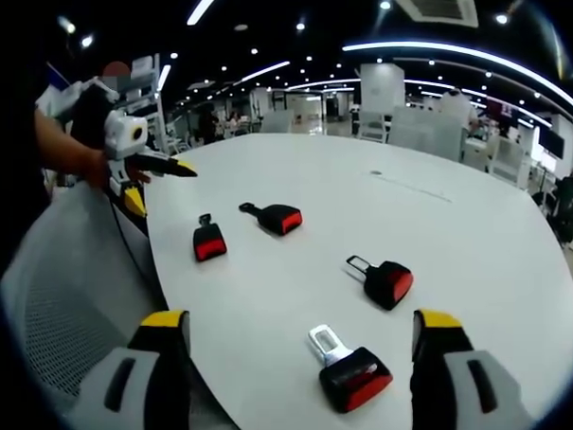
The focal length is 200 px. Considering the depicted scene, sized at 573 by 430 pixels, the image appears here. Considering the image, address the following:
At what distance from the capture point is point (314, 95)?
18.331 ft

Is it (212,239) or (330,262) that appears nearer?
(330,262)

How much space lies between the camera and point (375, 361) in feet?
0.38

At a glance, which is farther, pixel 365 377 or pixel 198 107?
pixel 198 107

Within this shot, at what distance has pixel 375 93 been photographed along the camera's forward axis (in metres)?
4.04

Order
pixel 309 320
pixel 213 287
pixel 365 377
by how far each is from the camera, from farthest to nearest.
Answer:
pixel 213 287 > pixel 309 320 > pixel 365 377

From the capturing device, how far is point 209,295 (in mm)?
226

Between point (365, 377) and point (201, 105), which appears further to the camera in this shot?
point (201, 105)

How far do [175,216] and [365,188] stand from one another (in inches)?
18.48

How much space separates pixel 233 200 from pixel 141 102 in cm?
260.0

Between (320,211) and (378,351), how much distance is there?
0.28 m

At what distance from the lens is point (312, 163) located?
27.75 inches

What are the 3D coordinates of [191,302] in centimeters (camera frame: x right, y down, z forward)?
(-12.1, 10.9, 21.6)

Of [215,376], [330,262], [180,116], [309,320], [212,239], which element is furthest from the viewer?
[180,116]

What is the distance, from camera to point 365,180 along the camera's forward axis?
521 millimetres

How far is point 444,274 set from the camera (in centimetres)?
20.8

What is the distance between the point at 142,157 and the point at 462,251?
581 mm

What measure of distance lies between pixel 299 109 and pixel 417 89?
3811 millimetres

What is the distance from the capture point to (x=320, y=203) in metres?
0.42

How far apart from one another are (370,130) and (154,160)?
10.581 ft

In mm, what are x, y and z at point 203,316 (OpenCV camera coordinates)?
(-99, 117, 198)

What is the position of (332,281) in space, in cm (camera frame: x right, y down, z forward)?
(5.7, 8.2, 23.2)

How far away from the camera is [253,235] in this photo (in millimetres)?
335
